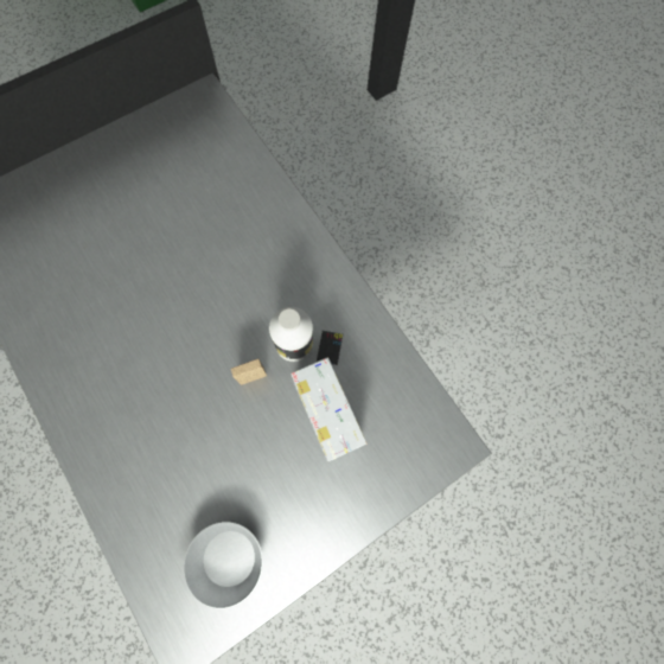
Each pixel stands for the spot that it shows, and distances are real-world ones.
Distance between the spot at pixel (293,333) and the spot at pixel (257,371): 0.094 m
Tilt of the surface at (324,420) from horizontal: 0°
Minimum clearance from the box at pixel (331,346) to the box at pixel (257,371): 0.085 m
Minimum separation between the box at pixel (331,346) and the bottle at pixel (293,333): 0.011 m
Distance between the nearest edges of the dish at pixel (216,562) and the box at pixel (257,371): 0.204 m
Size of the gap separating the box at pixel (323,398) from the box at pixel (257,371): 0.049 m
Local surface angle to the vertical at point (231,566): 90°
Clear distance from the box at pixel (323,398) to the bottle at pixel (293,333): 0.035 m
